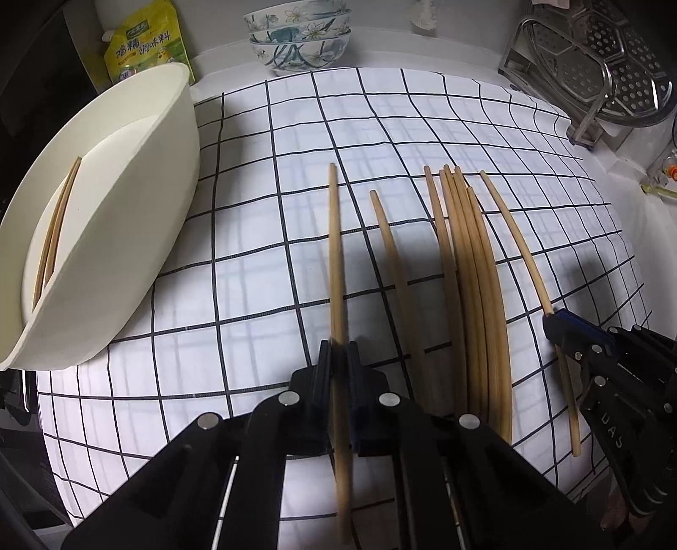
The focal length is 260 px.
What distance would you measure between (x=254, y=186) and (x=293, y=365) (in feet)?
0.400

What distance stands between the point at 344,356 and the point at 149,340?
0.120 m

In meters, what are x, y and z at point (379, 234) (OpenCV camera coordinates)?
(0.025, -0.030, 0.154)

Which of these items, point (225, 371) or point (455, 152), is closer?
point (225, 371)

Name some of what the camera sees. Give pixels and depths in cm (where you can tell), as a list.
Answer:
- single chopstick [393,262]: 14.7 cm
- checked cloth [262,236]: 15.2 cm
- yellow seasoning pouch [141,40]
- cream oval bin [126,236]: 9.0 cm

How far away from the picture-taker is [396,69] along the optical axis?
7.81 inches

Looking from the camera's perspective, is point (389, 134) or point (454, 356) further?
point (389, 134)

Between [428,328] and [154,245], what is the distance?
0.158 m

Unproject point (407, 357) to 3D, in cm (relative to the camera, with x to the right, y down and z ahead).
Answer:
(3.6, 3.8, 12.9)

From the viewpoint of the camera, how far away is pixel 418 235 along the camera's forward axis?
155 mm

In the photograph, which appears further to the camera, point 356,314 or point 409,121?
point 409,121

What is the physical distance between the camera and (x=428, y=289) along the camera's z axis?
14.2 centimetres

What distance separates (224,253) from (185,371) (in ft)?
0.245

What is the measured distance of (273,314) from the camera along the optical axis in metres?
0.136

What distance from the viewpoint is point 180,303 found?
136 millimetres

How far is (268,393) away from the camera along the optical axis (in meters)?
0.121

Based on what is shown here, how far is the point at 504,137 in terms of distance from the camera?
0.672 ft

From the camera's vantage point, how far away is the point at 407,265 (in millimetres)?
147
